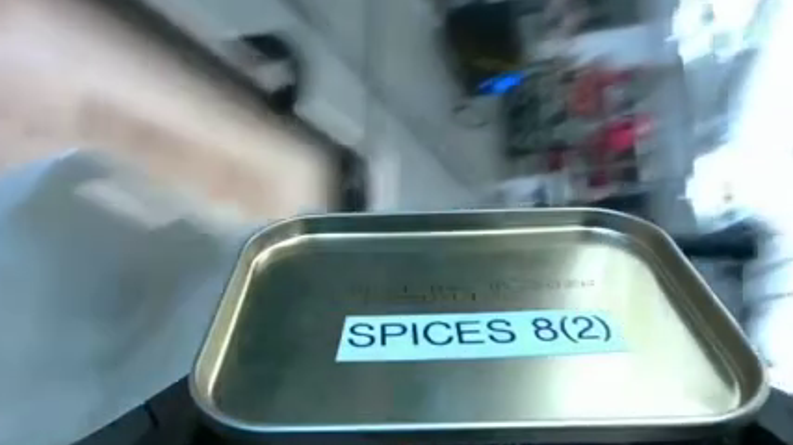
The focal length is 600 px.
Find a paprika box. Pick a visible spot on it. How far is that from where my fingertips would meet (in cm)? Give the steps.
Where the fingertips would meet: at (447, 351), depth ≈ 11.0 cm
Paprika box: at (480, 381), depth ≈ 7.4 cm
Ahead = object depth - fingertip depth = 7.4 - 11.0 = -3.6 cm
Right of the fingertips ≈ 0.1 cm
Down from the fingertips ≈ -0.2 cm
Distance = √(ahead² + right² + down²) = √((-3.6)² + 0.1² + (-0.2)²) = 3.6 cm
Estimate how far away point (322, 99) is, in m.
2.633
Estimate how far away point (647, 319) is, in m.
0.082
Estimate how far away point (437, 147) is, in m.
4.158
